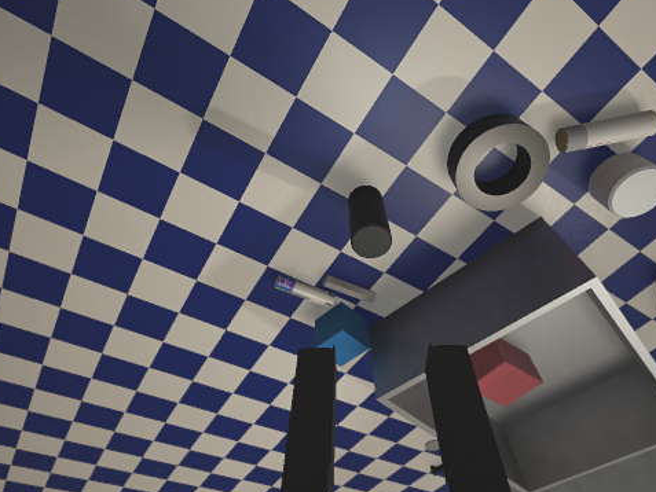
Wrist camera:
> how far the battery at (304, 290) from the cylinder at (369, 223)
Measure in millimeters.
95 millimetres.
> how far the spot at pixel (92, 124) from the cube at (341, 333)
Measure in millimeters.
195 millimetres.
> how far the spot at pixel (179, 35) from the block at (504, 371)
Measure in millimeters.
307 millimetres.
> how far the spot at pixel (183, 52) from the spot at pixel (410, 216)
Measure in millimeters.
157 millimetres.
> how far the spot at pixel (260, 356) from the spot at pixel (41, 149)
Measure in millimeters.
208 millimetres.
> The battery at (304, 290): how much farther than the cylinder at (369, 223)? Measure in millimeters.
76 millimetres.
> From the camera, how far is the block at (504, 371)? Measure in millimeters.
282 millimetres.
